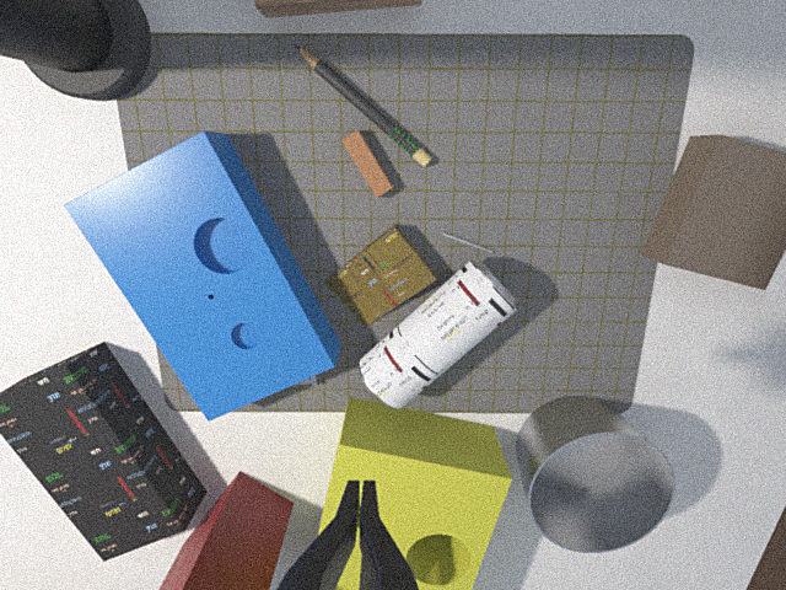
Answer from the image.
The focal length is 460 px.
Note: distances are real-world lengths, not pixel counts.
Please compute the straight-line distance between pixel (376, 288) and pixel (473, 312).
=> 0.086 metres
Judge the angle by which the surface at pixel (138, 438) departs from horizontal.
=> 90 deg
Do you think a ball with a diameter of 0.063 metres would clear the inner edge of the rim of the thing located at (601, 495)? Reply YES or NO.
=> YES
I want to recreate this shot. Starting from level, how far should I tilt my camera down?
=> 73 deg
